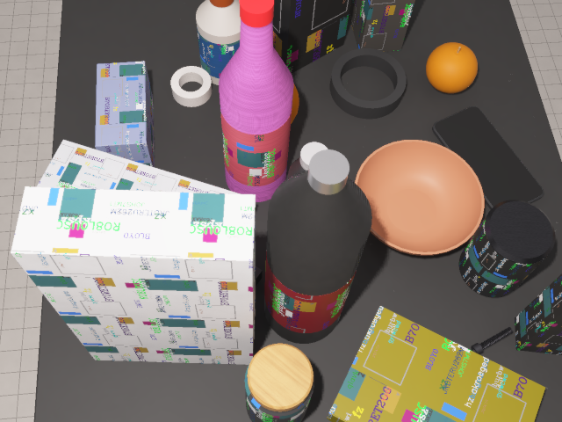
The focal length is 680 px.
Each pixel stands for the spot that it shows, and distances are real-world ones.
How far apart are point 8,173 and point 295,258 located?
1.219 m

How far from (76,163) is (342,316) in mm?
347

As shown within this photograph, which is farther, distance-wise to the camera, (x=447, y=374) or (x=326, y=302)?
(x=447, y=374)

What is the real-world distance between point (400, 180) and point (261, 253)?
20.0 centimetres

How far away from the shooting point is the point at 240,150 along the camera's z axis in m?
0.744

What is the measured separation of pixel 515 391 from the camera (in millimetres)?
715

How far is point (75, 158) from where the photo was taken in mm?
776

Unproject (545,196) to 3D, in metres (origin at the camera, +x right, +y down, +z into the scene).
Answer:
(0.333, -0.018, 0.861)

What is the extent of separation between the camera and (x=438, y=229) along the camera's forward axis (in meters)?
0.828

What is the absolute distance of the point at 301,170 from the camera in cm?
72.3

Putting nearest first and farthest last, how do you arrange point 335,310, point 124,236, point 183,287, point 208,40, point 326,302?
point 124,236 < point 183,287 < point 326,302 < point 335,310 < point 208,40

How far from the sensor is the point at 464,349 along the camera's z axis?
0.733 m

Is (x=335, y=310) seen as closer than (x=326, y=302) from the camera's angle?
No

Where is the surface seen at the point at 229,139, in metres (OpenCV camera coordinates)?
(-0.055, -0.077, 0.739)

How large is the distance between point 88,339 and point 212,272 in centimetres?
23.1

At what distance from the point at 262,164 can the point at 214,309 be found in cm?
22.7

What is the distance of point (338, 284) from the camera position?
61.4 cm

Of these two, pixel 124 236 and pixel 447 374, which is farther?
pixel 447 374

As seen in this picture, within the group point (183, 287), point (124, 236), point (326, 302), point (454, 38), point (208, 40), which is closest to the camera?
point (124, 236)

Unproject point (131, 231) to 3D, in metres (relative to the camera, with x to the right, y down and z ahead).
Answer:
(-0.109, 0.015, 0.497)

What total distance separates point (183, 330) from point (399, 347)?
0.239 meters

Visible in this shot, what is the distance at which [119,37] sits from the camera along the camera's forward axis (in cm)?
95.2

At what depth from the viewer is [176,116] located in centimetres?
89.6
